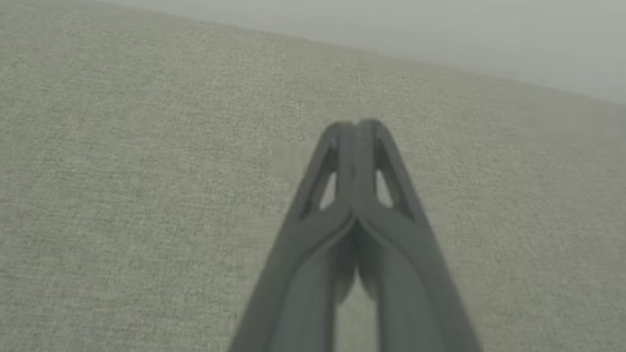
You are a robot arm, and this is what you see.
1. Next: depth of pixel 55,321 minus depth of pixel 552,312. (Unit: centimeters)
-4.2
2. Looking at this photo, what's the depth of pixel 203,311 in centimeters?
22.0
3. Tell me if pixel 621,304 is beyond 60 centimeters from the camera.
No
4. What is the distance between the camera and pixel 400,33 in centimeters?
61.1
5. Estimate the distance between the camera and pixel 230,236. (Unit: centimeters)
24.9
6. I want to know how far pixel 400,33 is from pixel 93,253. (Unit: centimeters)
46.8
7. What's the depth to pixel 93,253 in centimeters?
23.0
